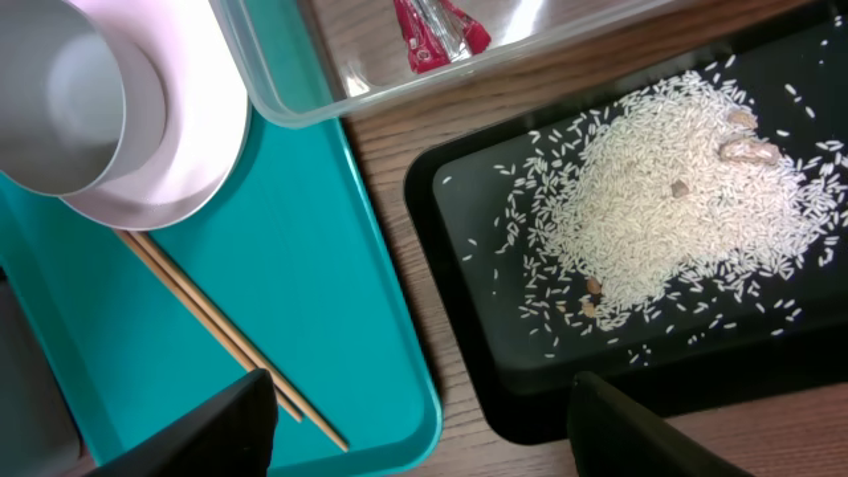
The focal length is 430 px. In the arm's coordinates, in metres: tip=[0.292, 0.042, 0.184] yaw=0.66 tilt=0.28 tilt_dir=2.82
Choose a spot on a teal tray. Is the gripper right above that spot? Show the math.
Teal tray: at (278, 249)
Where the gripper would land: (467, 233)
Offset right in the image ≈ -0.133 m
Offset up in the image ≈ -0.017 m
Image right, in the arm's axes = (cos(yaw), sin(yaw)) = (cos(0.66), sin(0.66)) = (0.790, 0.613)
Image up, in the arm's axes = (-sin(yaw), cos(yaw)) = (-0.613, 0.790)
Move = offset right * image right + offset up * image up = -0.133 * (0.790, 0.613) + (-0.017) * (-0.613, 0.790) = (-0.095, -0.095) m
New position = tip + move = (0.292, 0.042) + (-0.095, -0.095) = (0.197, -0.053) m
Distance to move = sqrt((-0.095)^2 + (-0.095)^2) = 0.134 m
Lined up (within 0.02 m)? 0.134 >= 0.02, so no
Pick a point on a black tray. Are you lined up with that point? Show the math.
Black tray: at (743, 365)
Where the gripper would land: (467, 233)
Offset right in the image ≈ 0.170 m
Offset up in the image ≈ -0.074 m
Image right, in the arm's axes = (cos(yaw), sin(yaw)) = (cos(0.66), sin(0.66)) = (0.790, 0.613)
Image up, in the arm's axes = (-sin(yaw), cos(yaw)) = (-0.613, 0.790)
Move = offset right * image right + offset up * image up = 0.170 * (0.790, 0.613) + (-0.074) * (-0.613, 0.790) = (0.180, 0.046) m
New position = tip + move = (0.292, 0.042) + (0.180, 0.046) = (0.472, 0.088) m
Distance to move = sqrt(0.180^2 + 0.046^2) = 0.186 m
Lined up (within 0.02 m)? 0.186 >= 0.02, so no
